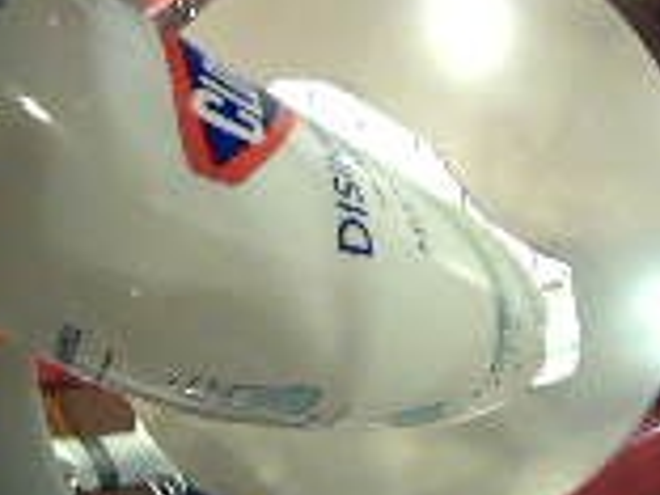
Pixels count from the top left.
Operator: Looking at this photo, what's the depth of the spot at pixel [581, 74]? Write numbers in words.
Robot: Twenty-two centimetres
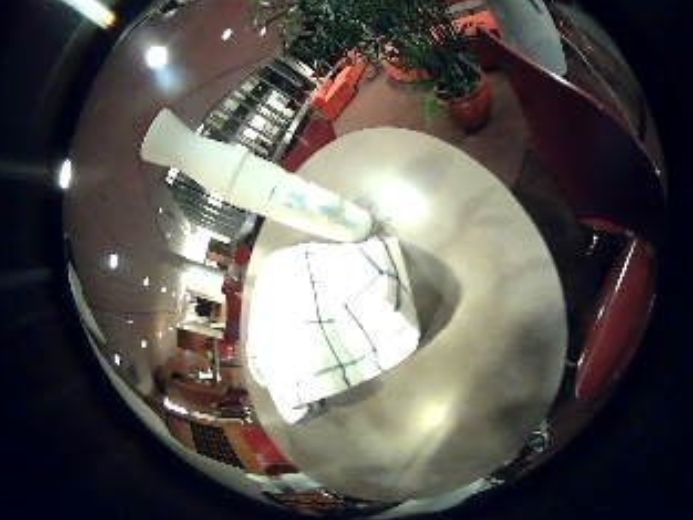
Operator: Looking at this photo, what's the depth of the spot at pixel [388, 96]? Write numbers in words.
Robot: One hundred fifty-six centimetres
